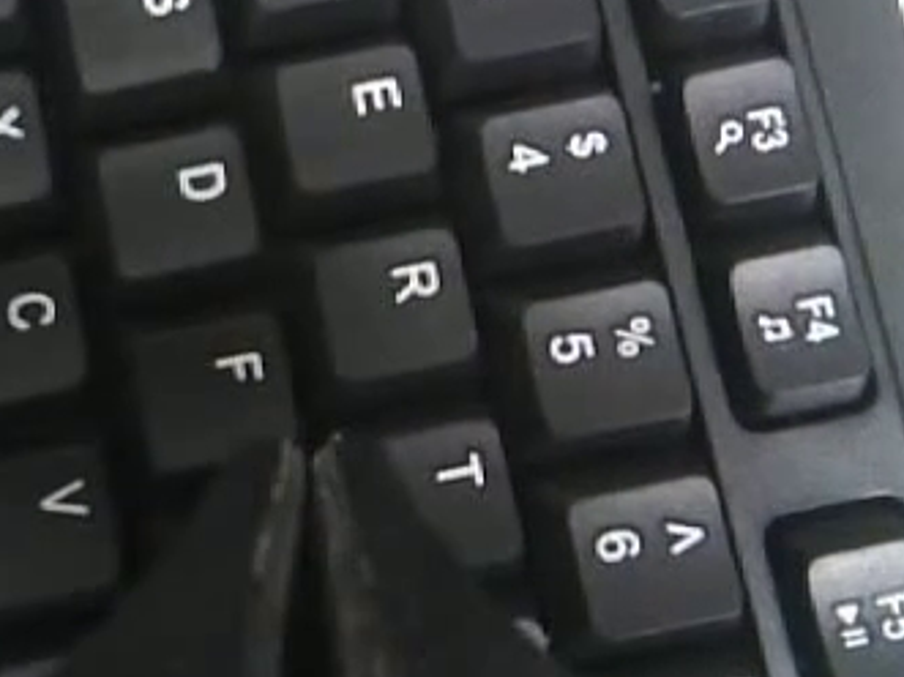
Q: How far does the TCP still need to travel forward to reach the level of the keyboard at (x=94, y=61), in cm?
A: About 3.1 cm
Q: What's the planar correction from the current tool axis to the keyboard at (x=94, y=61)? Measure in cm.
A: 2.1 cm to the left; 4.3 cm up
